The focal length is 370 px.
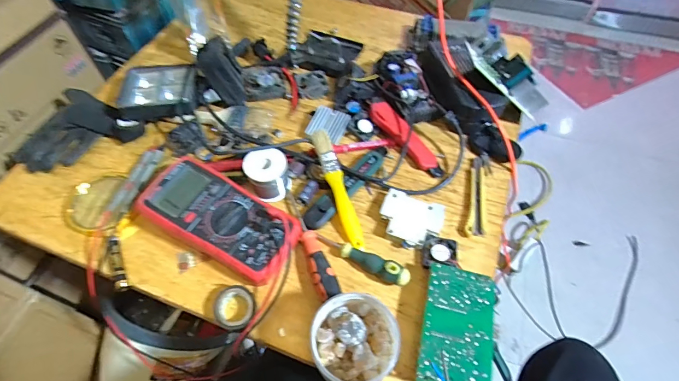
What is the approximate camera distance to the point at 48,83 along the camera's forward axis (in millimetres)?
614

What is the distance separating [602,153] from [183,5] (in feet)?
4.46

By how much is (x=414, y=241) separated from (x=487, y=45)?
0.31 meters

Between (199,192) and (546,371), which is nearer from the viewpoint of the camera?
(199,192)

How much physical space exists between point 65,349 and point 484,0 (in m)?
1.26

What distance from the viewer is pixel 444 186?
0.50m

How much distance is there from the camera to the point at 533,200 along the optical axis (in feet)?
3.62

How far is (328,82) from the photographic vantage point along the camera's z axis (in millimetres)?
608

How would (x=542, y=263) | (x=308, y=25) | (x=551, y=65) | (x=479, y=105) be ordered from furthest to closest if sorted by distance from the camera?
(x=551, y=65)
(x=542, y=263)
(x=308, y=25)
(x=479, y=105)

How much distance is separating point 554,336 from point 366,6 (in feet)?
2.88

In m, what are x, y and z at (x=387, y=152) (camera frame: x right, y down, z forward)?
(0.069, -0.055, 0.525)

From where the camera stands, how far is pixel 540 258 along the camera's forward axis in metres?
0.91

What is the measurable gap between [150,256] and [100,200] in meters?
0.11

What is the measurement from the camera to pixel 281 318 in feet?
1.33

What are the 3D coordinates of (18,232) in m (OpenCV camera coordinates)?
(-0.411, 0.053, 0.469)

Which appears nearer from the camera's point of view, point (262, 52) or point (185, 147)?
point (185, 147)

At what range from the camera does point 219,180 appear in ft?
1.48

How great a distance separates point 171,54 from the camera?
66.2 cm

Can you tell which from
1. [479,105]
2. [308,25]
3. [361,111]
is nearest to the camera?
[479,105]

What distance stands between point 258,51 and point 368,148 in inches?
10.58

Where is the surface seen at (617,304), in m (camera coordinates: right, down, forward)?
(0.734, 0.300, 0.969)

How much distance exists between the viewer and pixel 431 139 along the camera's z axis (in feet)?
1.80

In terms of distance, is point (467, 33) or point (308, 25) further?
point (308, 25)
